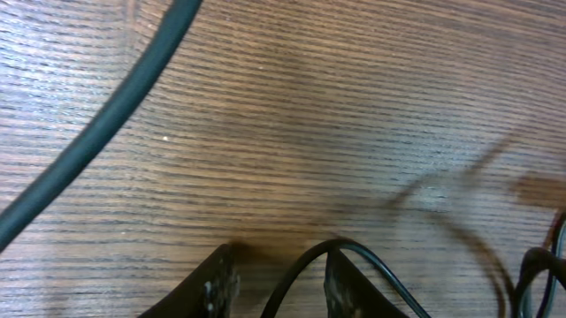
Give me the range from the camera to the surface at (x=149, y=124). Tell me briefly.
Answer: Approximately 8.9 centimetres.
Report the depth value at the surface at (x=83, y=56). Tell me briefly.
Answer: It's about 8.3 centimetres away.
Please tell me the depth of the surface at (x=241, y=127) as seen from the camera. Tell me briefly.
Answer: About 9.5 centimetres.
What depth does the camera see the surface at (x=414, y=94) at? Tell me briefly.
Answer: The depth is 10.6 centimetres.
